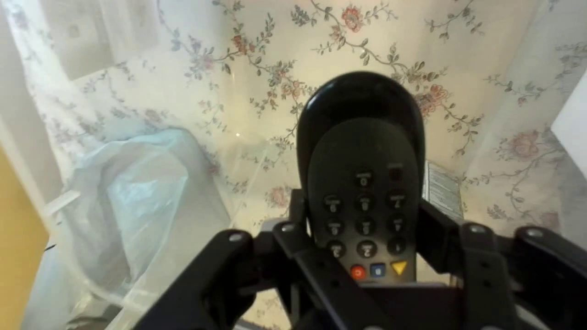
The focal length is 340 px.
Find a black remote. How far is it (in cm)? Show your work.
Pixel: (361, 181)
Edges: (305, 193), (419, 201)
Apparent size = √((419 − 305)² + (201 − 193)²) = 114 px
True size ≈ 4.8 cm
Depth = focal length × true size / apparent size = 340 × 4.8 / 114 = 14.3 cm
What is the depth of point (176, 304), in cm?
8.7
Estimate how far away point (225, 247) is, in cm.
11.1
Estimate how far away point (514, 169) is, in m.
0.38
